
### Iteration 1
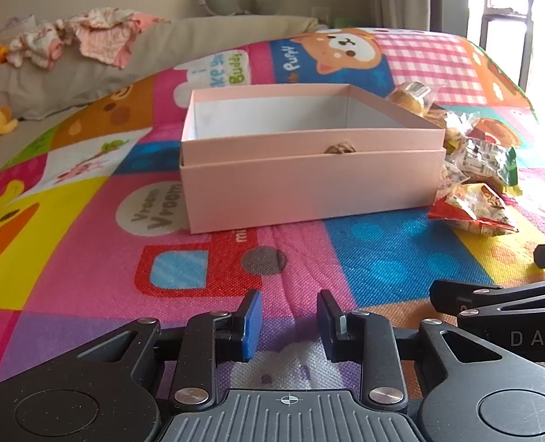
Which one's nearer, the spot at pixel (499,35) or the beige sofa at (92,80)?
beige sofa at (92,80)
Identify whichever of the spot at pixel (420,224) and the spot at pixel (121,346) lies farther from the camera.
spot at pixel (420,224)
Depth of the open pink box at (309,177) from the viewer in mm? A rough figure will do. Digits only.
221

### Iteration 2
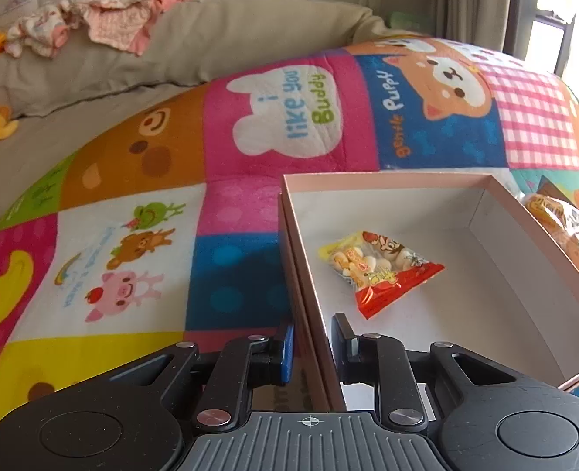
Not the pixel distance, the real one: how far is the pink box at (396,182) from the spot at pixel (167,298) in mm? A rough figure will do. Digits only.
194
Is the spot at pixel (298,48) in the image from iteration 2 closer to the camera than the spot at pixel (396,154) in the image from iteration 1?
No.
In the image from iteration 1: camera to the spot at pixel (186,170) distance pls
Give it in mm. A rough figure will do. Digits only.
202
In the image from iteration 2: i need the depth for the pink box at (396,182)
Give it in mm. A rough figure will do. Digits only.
242
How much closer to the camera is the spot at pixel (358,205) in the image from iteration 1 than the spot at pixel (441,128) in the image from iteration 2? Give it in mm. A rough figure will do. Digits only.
127
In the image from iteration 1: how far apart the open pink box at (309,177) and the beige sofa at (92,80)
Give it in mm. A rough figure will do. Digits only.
1176
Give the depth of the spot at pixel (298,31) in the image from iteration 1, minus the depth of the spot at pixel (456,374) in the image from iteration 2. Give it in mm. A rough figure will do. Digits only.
953
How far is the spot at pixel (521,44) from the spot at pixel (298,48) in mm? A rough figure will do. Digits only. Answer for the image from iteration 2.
661
